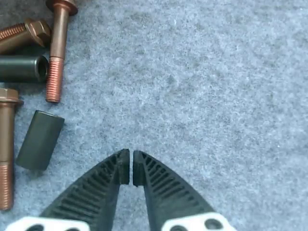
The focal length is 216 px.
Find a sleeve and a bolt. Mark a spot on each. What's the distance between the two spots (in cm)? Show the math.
Sleeve: pixel (41, 139), depth ≈ 13.8 cm
Bolt: pixel (57, 48), depth ≈ 14.5 cm
Offset in the image plane ≈ 6.0 cm
Depth offset = 14.5 - 13.8 = 0.7 cm
Straight-line distance = √(offset in the image plane² + depth offset²) = √(6.0² + 0.7²) = 6.0 cm
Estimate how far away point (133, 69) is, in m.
0.153
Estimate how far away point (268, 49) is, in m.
0.151
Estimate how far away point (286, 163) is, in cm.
14.1
